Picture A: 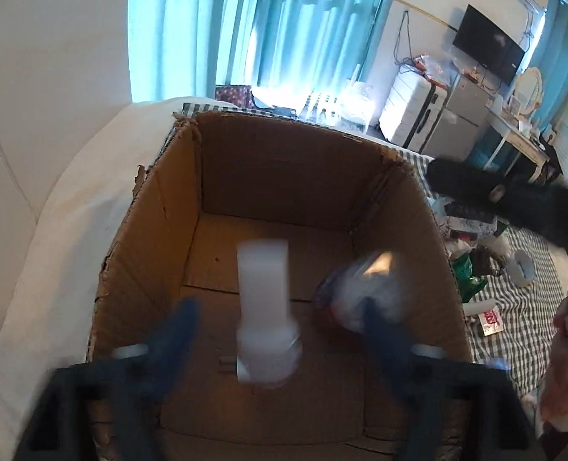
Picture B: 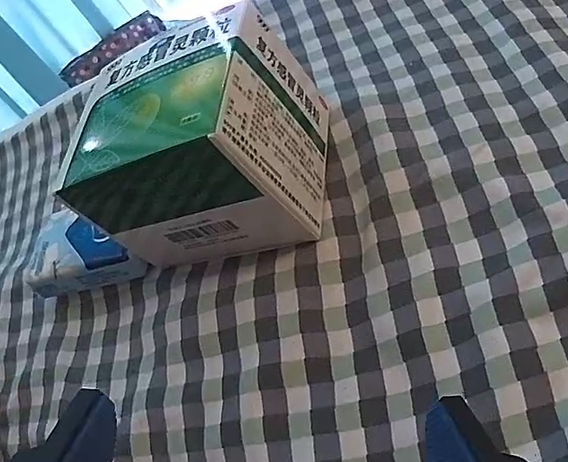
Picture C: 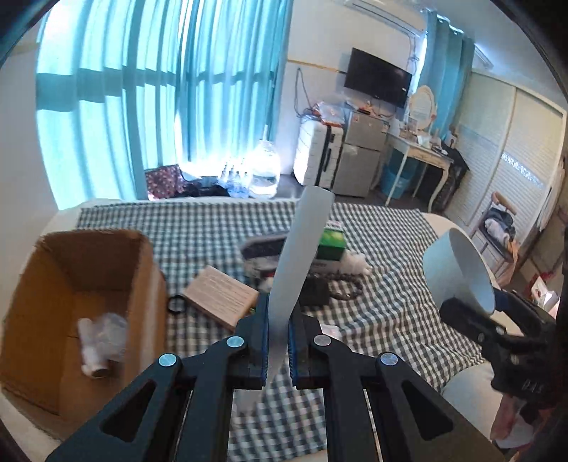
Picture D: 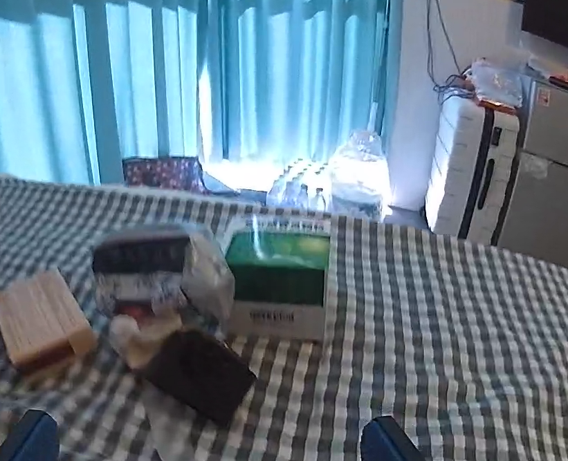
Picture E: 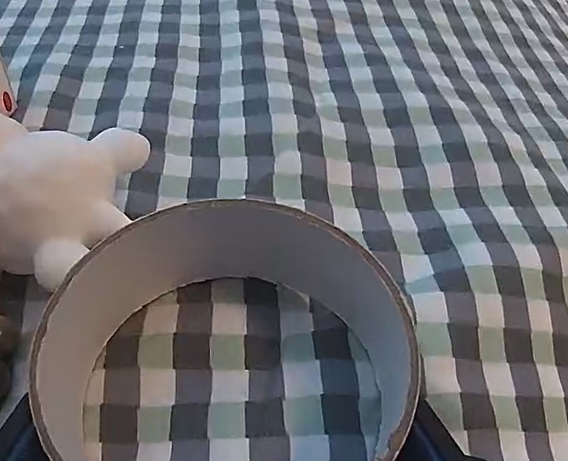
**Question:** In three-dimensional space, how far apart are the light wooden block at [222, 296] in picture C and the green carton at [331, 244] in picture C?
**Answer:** About 19.8cm.

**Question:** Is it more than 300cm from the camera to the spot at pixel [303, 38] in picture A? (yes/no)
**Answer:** No.

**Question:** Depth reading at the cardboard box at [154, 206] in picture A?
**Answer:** About 15.7cm.

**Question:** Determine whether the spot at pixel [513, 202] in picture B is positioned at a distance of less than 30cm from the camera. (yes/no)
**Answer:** Yes.

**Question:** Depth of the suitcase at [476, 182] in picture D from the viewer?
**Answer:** About 150.6cm.

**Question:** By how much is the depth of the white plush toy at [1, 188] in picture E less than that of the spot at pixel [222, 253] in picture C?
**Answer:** 29.3cm.

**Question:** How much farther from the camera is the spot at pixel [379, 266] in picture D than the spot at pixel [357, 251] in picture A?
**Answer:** 13.1cm.

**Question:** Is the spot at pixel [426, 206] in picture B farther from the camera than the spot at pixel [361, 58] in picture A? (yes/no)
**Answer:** No.

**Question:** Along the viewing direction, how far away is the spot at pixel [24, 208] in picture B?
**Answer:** About 33.8cm.

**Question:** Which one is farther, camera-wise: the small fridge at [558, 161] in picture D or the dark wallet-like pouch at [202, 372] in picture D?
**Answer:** The small fridge.

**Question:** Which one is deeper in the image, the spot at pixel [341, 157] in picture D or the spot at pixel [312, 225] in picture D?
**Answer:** The spot at pixel [341, 157] in picture D.

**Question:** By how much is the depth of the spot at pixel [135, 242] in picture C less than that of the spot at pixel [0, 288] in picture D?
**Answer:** 13.3cm.

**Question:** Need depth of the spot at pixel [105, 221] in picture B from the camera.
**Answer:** About 20.7cm.

